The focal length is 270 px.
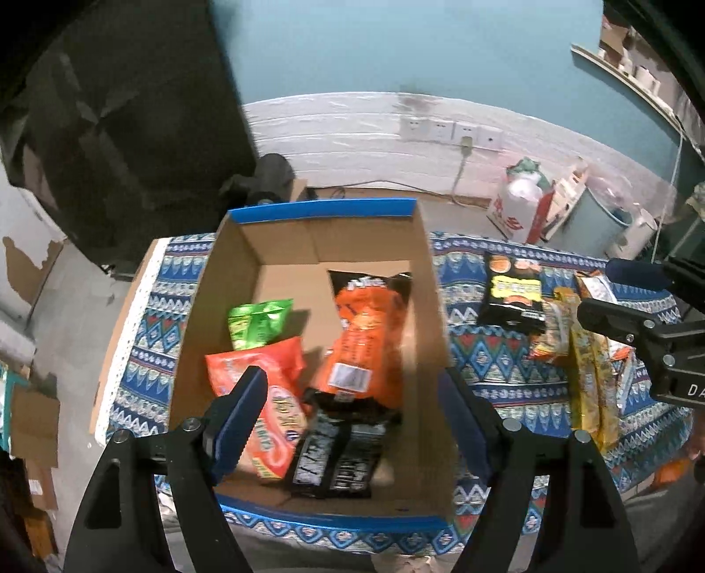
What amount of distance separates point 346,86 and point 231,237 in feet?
2.093

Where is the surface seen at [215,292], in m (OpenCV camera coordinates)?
(-0.146, -0.004, 0.268)

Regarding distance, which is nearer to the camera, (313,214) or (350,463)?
(350,463)

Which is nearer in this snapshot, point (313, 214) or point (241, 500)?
point (241, 500)

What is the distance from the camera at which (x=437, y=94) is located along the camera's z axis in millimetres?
595

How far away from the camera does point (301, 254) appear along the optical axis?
360mm

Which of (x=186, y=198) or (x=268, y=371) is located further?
(x=186, y=198)

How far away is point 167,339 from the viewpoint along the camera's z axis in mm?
338

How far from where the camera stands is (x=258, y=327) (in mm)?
269

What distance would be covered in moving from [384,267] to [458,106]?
0.646m

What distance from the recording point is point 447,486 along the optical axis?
150 mm

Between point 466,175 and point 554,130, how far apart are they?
38.5 cm

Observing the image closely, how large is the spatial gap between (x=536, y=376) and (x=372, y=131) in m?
0.799

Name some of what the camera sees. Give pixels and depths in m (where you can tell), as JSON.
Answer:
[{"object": "black packet", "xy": [335, 454], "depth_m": 0.204}, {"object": "green bag", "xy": [260, 322], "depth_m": 0.274}, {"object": "red-orange bag", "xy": [272, 397]}]

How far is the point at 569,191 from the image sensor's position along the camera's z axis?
0.657 meters

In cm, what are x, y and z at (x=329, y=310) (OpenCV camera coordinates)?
(-2.7, 1.7, 34.0)

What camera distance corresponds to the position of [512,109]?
1.858 ft

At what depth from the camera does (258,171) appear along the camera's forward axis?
2.569ft
